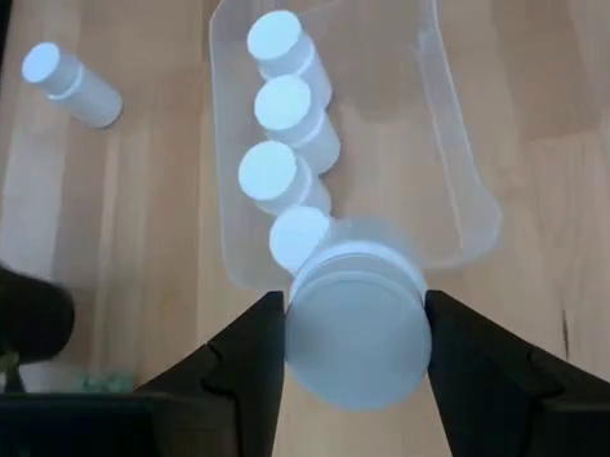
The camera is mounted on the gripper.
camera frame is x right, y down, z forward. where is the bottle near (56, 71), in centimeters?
[-19.1, -12.9, 32.3]
